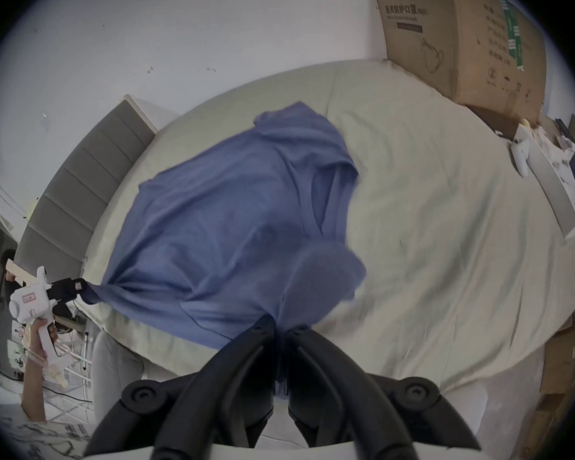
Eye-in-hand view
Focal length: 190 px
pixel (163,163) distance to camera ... 56 centimeters
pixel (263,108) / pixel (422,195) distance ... 50 centimeters
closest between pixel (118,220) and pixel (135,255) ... pixel (135,255)
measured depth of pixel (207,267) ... 24 centimeters
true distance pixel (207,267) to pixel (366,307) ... 21 centimeters
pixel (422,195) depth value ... 22 centimeters
